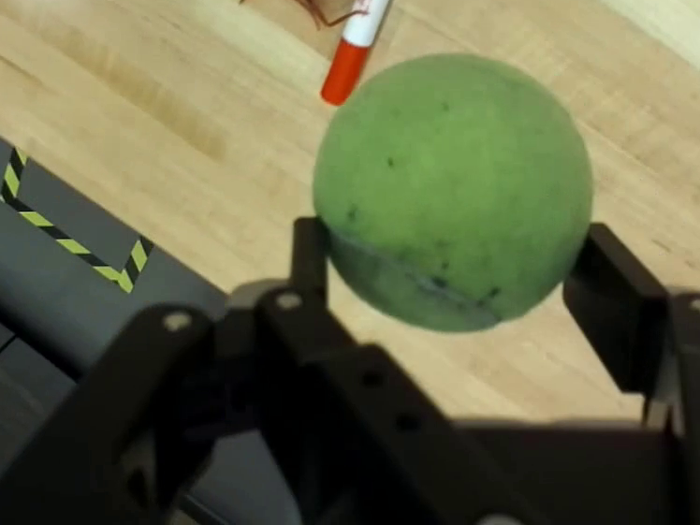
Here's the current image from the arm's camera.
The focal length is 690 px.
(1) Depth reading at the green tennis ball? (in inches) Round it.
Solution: 5
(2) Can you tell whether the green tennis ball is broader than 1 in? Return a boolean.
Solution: true
